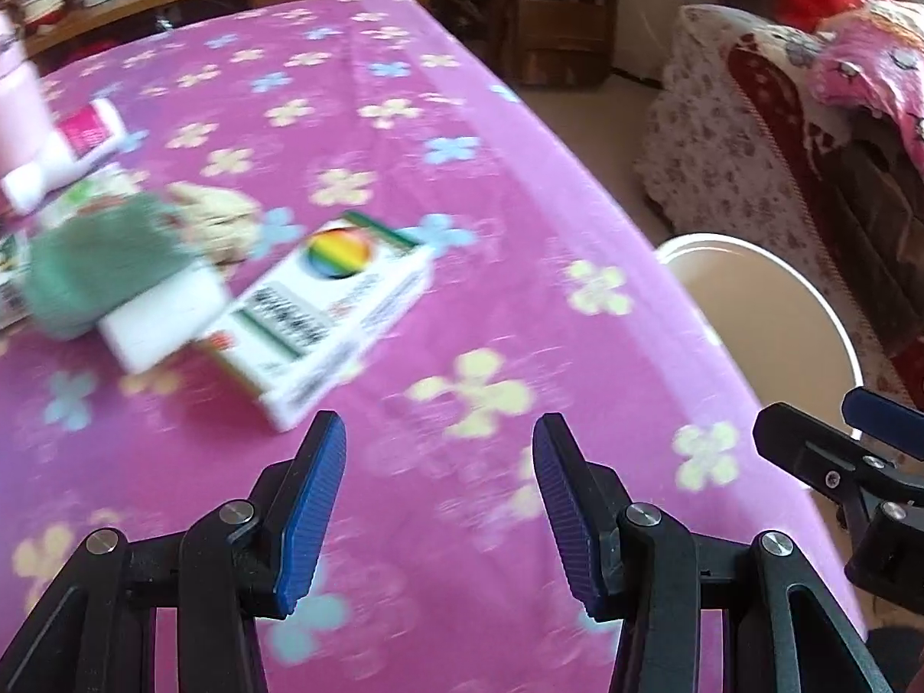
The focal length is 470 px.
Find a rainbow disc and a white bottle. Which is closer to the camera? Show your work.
Rainbow disc: pixel (339, 252), depth ≈ 21.3 cm
White bottle: pixel (89, 135), depth ≈ 27.2 cm
Compare the depths: 21.3 < 27.2
Closer to the camera: rainbow disc
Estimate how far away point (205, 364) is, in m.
0.203
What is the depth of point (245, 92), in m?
0.371
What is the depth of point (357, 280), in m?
0.204
